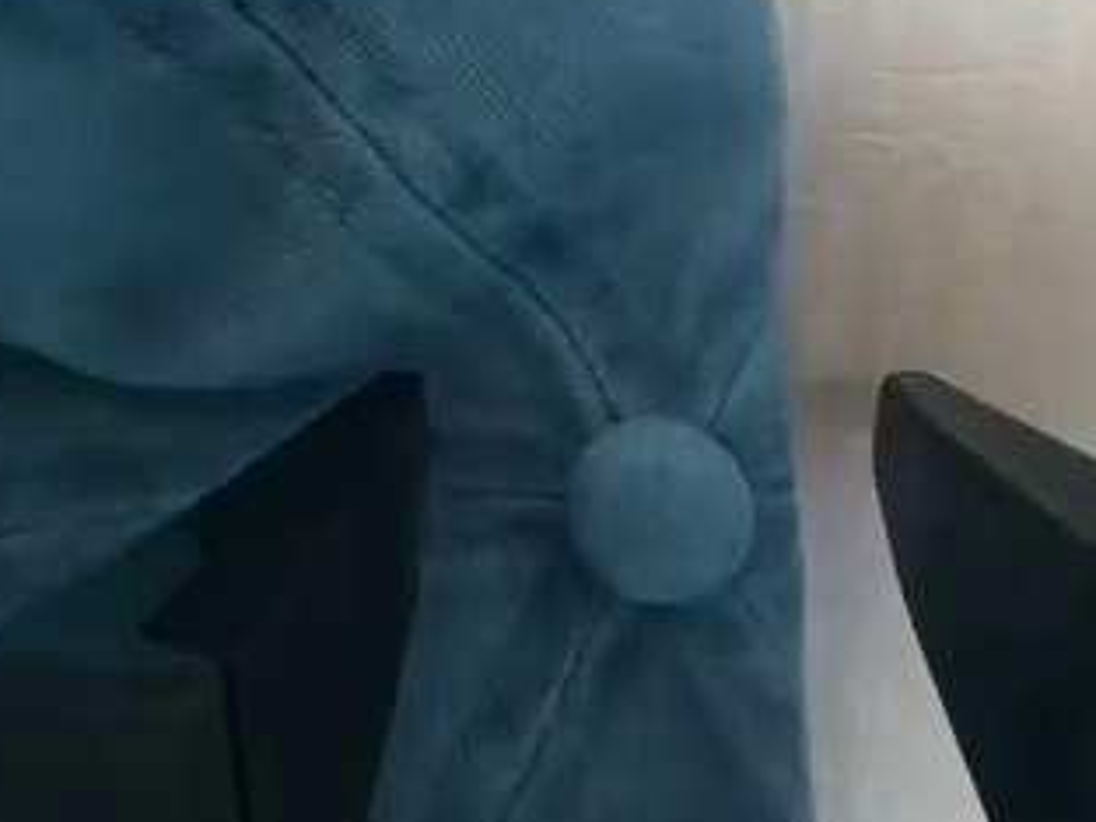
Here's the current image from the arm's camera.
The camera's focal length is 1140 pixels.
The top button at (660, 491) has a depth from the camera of 10 centimeters.
